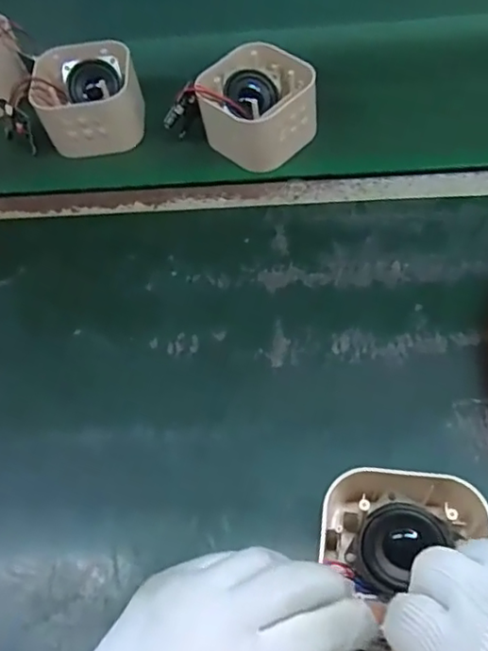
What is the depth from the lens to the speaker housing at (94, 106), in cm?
55.2
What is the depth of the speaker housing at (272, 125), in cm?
52.9
